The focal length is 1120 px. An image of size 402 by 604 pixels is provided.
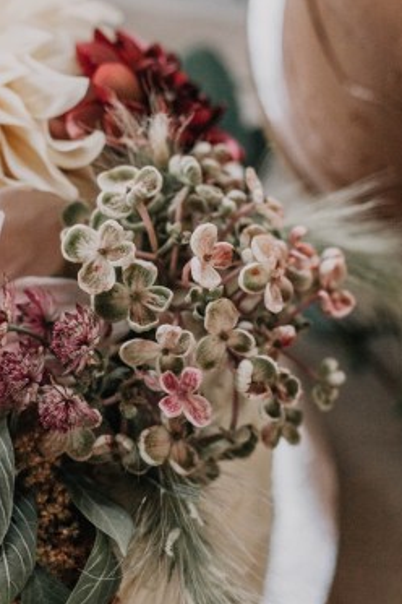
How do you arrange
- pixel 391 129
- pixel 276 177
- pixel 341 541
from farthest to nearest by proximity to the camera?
pixel 276 177, pixel 341 541, pixel 391 129

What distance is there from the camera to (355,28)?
0.69 metres

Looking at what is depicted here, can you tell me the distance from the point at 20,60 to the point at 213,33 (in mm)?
798

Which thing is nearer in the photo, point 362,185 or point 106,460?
point 106,460

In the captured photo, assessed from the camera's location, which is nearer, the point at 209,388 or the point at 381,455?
the point at 209,388

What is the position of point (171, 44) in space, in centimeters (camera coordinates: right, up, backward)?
(-4, 30, -132)

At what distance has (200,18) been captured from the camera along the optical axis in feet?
4.38

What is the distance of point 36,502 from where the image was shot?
1.63 feet

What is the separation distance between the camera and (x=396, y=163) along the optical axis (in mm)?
727

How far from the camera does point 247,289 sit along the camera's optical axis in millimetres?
501

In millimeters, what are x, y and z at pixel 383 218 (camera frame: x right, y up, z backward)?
(125, 57, -763)

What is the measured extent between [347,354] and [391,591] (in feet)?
0.70

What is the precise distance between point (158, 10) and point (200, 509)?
0.92 meters

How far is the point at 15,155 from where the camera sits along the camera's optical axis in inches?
21.9

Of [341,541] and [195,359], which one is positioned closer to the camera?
[195,359]

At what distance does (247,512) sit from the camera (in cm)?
64

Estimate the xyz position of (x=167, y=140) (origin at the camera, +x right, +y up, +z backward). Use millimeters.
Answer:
(-17, 83, -570)

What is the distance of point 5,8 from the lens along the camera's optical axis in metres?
0.59

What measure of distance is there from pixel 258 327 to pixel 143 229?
0.24 ft

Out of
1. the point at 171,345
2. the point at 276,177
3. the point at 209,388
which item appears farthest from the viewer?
the point at 276,177

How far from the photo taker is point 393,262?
67 cm

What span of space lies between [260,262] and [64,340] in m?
0.10

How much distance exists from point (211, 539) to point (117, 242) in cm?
16
